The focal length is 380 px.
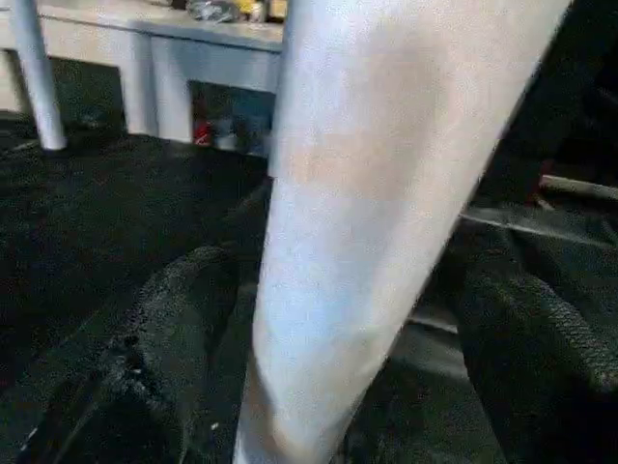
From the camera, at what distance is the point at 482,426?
0.809 ft

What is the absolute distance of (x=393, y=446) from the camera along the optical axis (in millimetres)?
233

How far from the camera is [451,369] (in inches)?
11.22

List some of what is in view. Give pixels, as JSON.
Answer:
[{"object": "tube", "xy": [387, 212]}]
